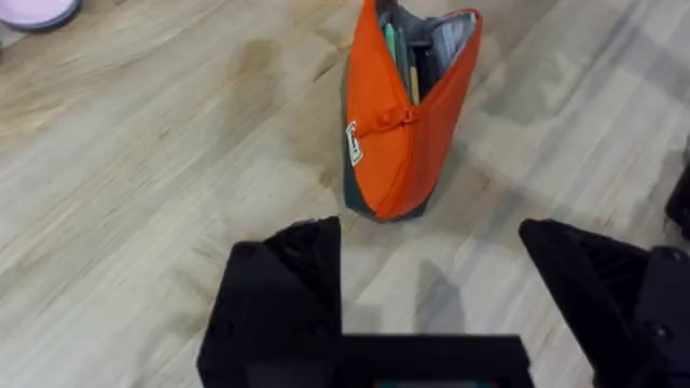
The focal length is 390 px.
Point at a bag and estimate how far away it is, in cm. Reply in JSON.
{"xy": [399, 130], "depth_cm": 31.5}
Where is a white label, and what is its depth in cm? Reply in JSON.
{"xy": [353, 143], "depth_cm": 35.7}
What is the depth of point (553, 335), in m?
0.37
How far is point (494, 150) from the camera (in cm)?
42.6
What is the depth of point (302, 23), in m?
0.44
